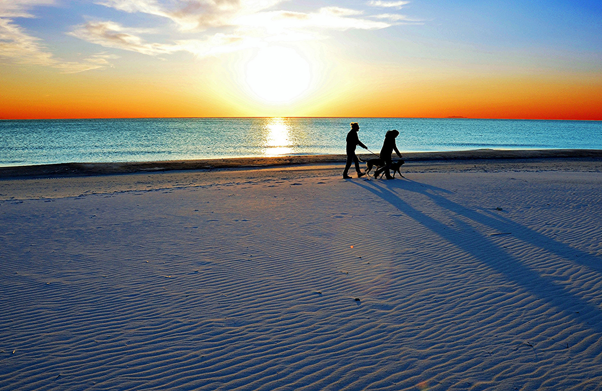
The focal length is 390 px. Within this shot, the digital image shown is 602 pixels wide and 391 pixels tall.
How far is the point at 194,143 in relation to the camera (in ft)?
146

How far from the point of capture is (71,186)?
54.0 feet

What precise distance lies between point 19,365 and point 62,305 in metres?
1.39

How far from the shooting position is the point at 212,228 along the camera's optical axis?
9.21 m

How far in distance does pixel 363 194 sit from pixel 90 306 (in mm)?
8708

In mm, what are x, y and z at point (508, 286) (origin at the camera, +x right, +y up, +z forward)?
(3078, -1358, 5597)

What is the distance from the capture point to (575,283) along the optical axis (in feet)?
18.3

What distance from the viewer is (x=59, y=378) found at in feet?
13.0

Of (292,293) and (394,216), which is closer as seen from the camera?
(292,293)

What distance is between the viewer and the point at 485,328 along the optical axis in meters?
4.53

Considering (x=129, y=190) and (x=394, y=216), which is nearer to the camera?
(x=394, y=216)

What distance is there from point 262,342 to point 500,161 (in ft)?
80.3

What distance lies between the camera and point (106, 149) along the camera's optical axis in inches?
1476

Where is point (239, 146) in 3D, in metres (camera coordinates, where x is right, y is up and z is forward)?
(-6.52, 5.26, 42.41)

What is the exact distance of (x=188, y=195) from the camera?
13344mm

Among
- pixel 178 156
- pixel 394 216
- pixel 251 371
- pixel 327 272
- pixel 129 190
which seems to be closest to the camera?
pixel 251 371

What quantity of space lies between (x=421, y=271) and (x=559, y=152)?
2888 centimetres

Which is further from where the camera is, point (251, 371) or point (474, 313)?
point (474, 313)

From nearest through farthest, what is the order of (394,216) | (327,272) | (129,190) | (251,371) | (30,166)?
(251,371) < (327,272) < (394,216) < (129,190) < (30,166)

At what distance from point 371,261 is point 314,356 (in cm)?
292

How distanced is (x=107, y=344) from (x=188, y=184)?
1248cm

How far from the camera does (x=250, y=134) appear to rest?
220 ft

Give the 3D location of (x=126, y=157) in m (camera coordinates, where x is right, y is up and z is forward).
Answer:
(-13.38, 2.93, 31.10)
